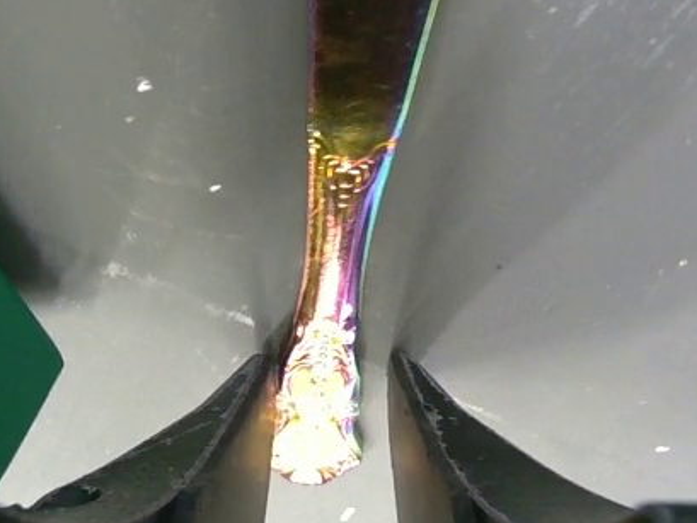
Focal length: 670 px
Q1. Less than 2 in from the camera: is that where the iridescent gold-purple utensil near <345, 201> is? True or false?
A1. false

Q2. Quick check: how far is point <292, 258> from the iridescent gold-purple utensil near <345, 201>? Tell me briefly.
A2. Best guess: 0.8 in.

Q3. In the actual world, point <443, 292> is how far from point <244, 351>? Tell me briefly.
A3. Straight line: 1.8 in.

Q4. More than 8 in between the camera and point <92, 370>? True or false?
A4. false

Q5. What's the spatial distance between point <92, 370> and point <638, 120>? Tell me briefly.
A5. I get 4.9 in.

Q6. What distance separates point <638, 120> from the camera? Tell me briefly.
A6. Around 4.0 in.

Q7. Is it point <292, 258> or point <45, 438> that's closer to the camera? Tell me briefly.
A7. Going with point <292, 258>.

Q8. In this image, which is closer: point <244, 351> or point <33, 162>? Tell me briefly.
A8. Point <33, 162>, by the look of it.

